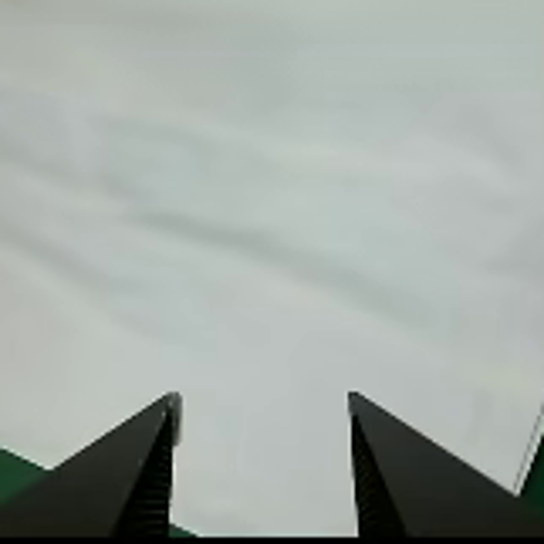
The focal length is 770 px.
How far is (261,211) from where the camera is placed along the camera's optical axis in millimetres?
320

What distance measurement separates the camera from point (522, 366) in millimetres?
304

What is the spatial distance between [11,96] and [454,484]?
11.25 inches

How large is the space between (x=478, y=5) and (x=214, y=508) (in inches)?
9.52

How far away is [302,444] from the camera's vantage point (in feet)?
1.116

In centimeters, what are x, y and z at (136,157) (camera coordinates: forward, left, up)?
(32.9, 5.8, 4.9)

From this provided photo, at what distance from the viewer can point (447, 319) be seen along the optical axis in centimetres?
30.8

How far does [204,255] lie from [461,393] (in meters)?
0.120

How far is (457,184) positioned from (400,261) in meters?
0.037

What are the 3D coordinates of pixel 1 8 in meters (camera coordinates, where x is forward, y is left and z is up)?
(0.332, 0.117, 0.114)

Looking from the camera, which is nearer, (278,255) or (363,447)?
(363,447)

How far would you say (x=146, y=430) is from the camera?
142 millimetres

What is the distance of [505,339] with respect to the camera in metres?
0.304

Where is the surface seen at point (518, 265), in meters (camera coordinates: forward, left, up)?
(0.297, -0.092, 0.002)

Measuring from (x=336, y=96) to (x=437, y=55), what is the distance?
3.9 cm

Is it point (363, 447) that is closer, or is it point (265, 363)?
point (363, 447)

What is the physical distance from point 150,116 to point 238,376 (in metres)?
0.118

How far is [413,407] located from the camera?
32.1cm

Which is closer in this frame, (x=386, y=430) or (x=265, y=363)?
(x=386, y=430)

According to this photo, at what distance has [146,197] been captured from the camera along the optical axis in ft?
1.089

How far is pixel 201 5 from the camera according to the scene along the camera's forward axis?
30.6 cm
